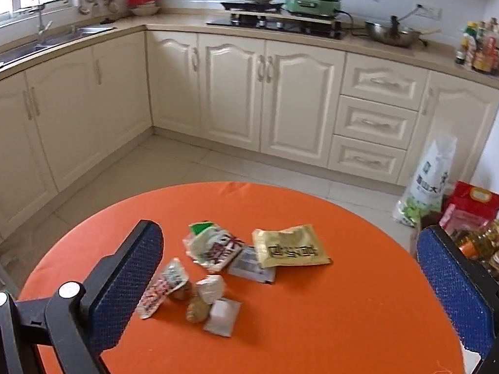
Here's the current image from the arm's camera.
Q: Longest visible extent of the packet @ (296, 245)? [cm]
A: close to 7.4 centimetres
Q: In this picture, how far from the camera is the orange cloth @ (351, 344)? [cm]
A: Looks like 22.8 centimetres.
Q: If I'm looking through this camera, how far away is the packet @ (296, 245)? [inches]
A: I'd estimate 13.0 inches.
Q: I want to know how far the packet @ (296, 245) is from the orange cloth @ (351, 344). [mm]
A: Approximately 129 millimetres.
